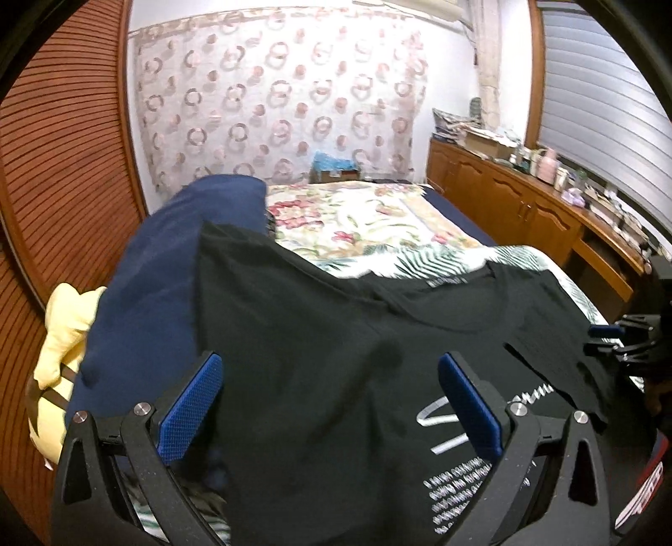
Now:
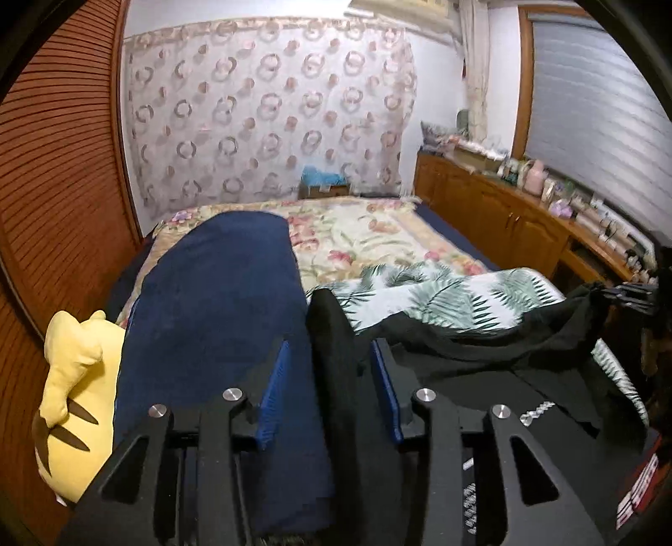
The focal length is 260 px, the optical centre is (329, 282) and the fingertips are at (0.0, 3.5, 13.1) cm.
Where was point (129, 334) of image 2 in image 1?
[104, 294]
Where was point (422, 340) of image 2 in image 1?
[396, 301]
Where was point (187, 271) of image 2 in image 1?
[158, 229]
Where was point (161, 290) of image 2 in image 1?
[138, 248]
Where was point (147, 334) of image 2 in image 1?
[118, 291]
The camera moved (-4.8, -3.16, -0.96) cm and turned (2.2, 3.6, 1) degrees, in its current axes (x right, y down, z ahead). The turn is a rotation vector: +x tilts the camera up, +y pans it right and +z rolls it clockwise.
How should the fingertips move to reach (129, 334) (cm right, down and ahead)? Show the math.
In image 1: (104, 294)
Lens distortion: too large to triangulate
Depth by eye ≈ 18.4 cm
Right of the camera ≈ -18.4 cm
Down from the camera ≈ 4.9 cm
Offset = (right, down, depth) - fingertips = (-18.4, 4.9, 18.4) - (0.0, 3.5, 13.1) = (-18.4, 1.4, 5.3) cm
Is that point where the fingertips would close? no
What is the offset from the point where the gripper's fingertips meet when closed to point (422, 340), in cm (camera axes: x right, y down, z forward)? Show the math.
In image 1: (396, 301)
Lens distortion: too large to triangulate
Depth by eye ≈ 25.5 cm
Right of the camera ≈ 9.8 cm
Down from the camera ≈ 6.1 cm
Offset = (right, down, depth) - fingertips = (9.8, 6.1, 25.5) - (0.0, 3.5, 13.1) = (9.8, 2.6, 12.4) cm
Is that point where the fingertips would close? no
